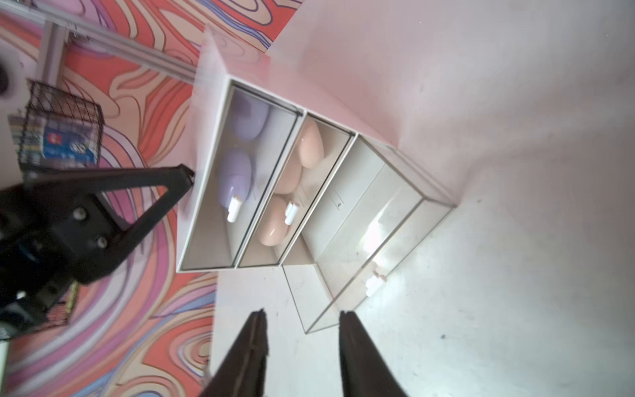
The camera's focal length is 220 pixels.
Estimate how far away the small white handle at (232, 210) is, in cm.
15.5
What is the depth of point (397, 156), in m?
0.193
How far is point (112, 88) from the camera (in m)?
0.512
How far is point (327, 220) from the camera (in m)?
0.254
